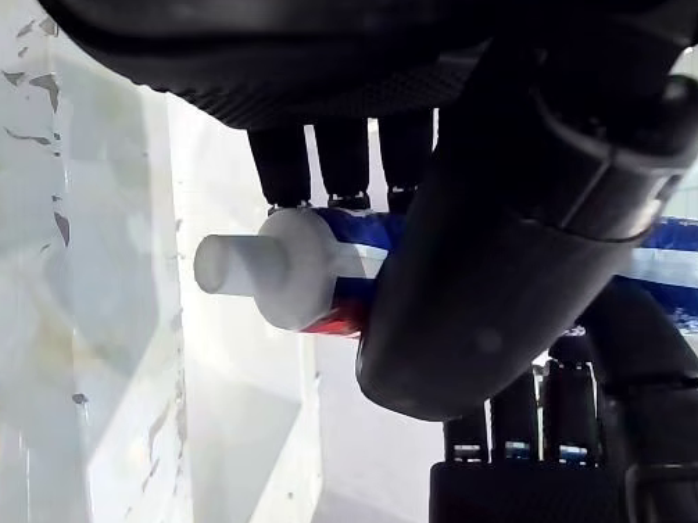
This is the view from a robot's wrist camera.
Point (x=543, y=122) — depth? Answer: About 3.9 cm
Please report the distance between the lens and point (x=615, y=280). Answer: About 9.7 cm
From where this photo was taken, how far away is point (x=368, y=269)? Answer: About 8.9 cm
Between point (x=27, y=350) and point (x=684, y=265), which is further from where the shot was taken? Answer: Point (x=27, y=350)
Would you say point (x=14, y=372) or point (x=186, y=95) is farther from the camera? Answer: Point (x=14, y=372)
